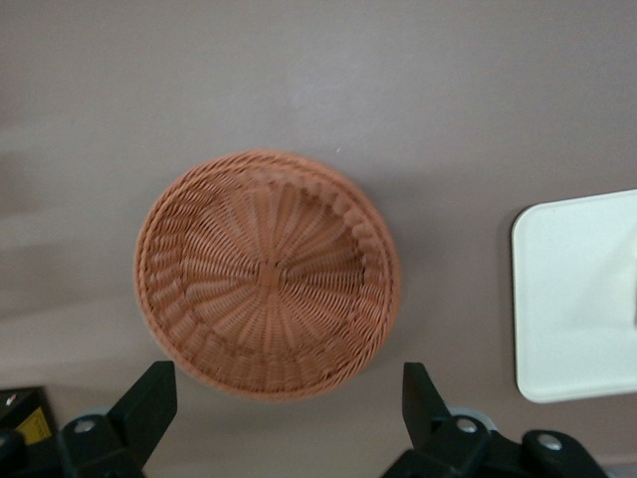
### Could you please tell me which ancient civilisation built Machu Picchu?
Machu Picchu was built by the Inca civilisation.

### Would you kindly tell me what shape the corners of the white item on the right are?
Rounded

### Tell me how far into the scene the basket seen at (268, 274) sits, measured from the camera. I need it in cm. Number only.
46.4

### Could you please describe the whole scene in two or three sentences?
A round, orange-brown woven basket sits empty on a plain grey surface. To its right is part of a white, flat item with rounded corners, cut off by the edge of the photo. Two black gripper fingers reach in from the bottom of the view.

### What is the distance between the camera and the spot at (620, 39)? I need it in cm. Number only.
39.7

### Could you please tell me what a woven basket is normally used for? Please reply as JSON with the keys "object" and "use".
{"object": "woven basket", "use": "holding or serving items such as bread or fruit"}

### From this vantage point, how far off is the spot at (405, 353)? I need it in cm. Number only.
50.1

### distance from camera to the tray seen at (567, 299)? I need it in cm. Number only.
47.3

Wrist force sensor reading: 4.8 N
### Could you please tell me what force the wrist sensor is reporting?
4.8 N

